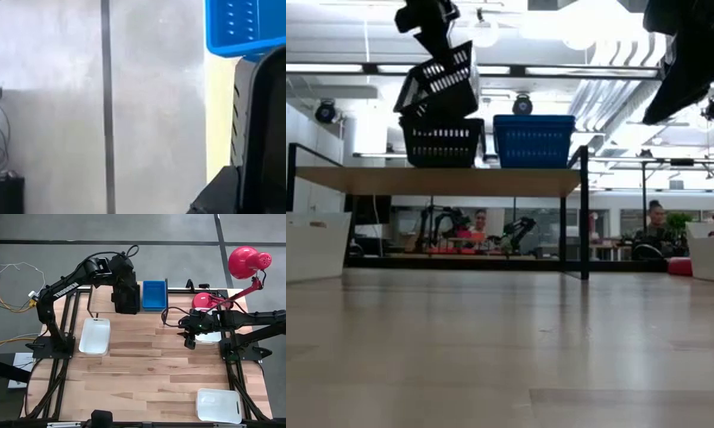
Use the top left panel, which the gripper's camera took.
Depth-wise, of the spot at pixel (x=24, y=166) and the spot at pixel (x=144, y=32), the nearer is the spot at pixel (x=144, y=32).
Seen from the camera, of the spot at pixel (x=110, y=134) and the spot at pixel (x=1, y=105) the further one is the spot at pixel (x=1, y=105).
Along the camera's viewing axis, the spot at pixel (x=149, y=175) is 1.66 m out.
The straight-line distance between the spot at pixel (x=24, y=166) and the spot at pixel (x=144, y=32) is 1.44 m.
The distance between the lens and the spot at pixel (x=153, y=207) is 1.64 m.
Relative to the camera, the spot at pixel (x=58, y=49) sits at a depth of 2.24 m.
